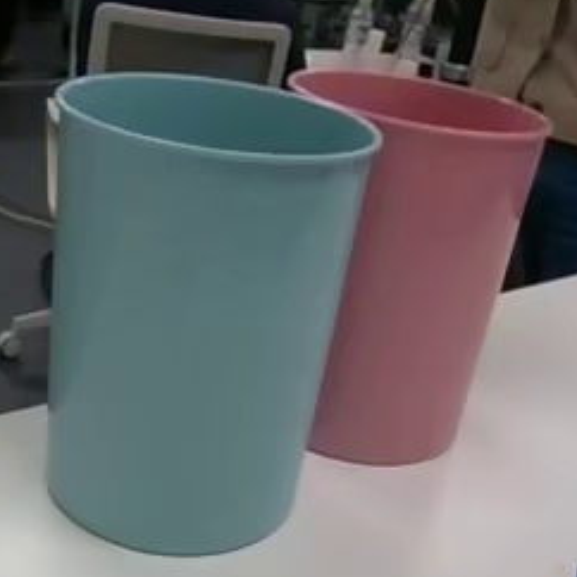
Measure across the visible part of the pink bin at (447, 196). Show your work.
Actual span ≈ 24.0 cm
Opposite edges: (420, 82), (420, 458)
Apparent span = 458 − 82 = 376 px
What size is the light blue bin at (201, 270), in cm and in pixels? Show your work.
Actual span ≈ 25.2 cm
Opposite edges: (118, 541), (228, 82)
Apparent span = √((228 − 118)² + (541 − 82)²) = 472 px
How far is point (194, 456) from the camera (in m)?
0.442
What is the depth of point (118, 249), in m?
0.397
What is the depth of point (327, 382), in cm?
55.9
